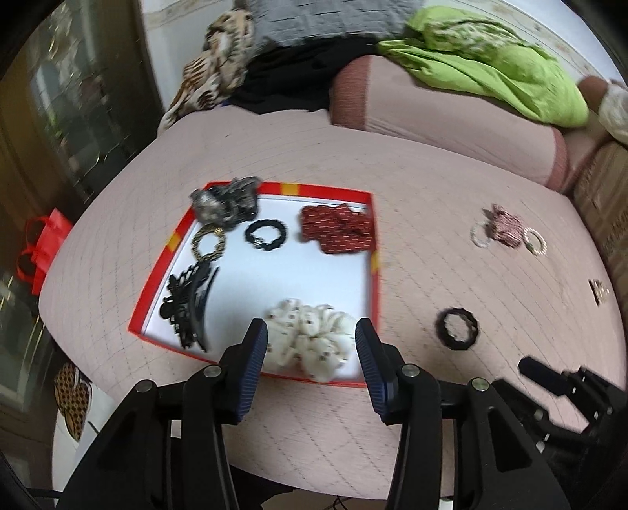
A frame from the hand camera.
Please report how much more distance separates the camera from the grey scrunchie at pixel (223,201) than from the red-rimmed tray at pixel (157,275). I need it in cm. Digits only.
4.2
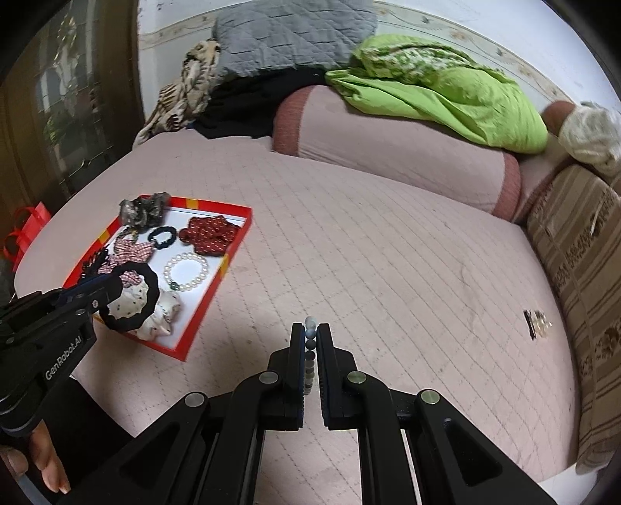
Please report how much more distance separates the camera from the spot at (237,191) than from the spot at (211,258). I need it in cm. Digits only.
14.0
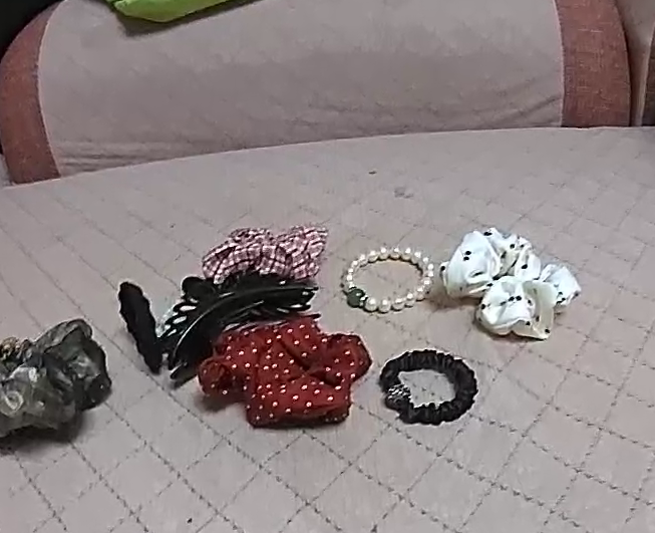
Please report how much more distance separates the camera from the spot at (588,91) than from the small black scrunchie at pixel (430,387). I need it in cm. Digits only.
33.3
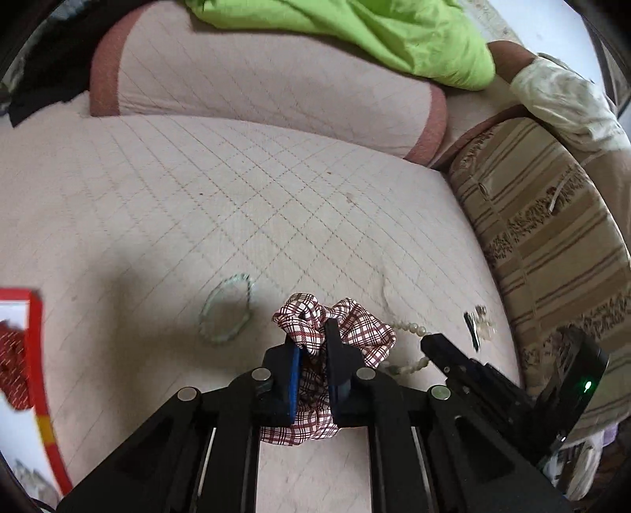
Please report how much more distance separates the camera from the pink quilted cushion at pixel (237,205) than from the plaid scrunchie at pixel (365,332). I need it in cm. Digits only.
13.5
